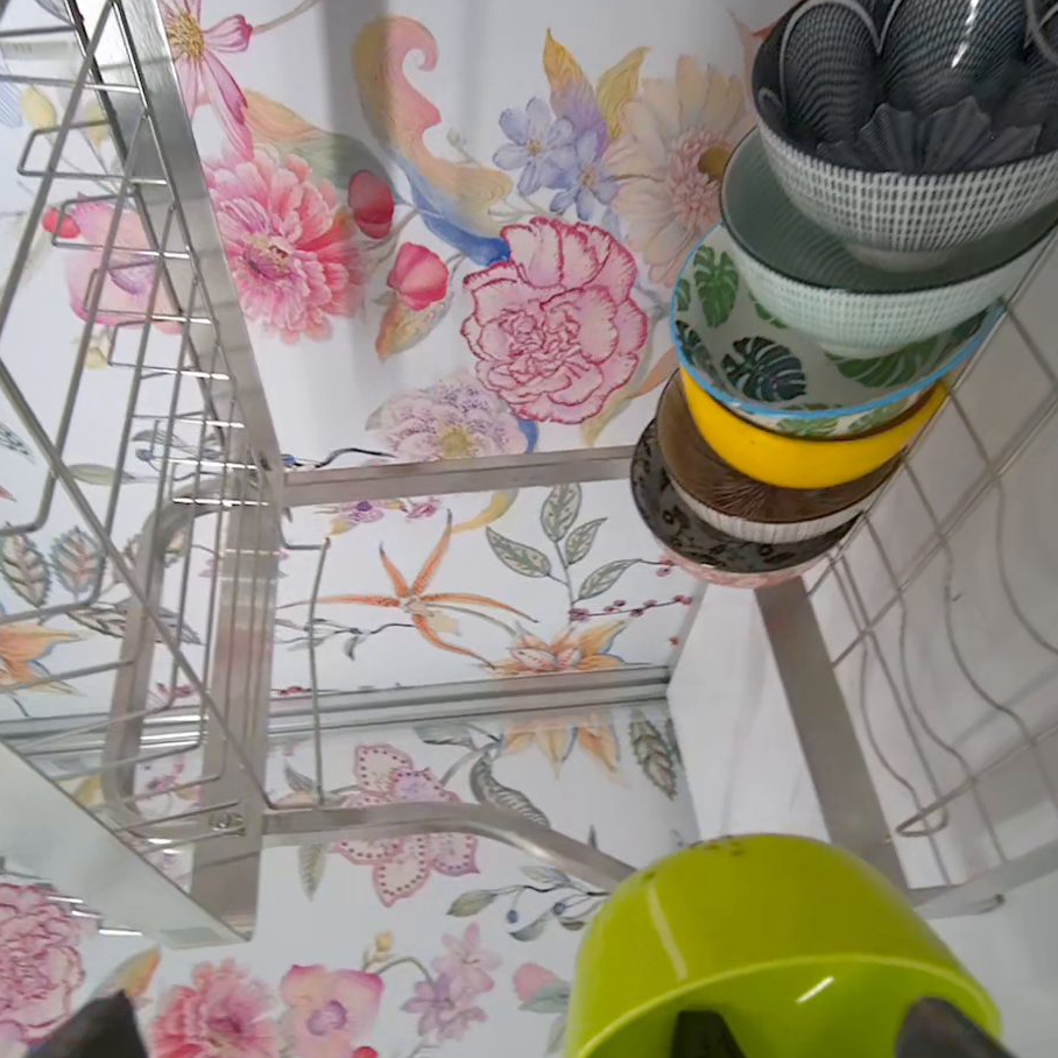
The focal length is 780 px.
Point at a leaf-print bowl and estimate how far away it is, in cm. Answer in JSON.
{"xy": [811, 392], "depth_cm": 29.1}
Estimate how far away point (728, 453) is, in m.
0.336
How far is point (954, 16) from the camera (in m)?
0.267
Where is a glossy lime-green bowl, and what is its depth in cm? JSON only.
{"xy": [764, 931], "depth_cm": 18.6}
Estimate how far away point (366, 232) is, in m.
0.470
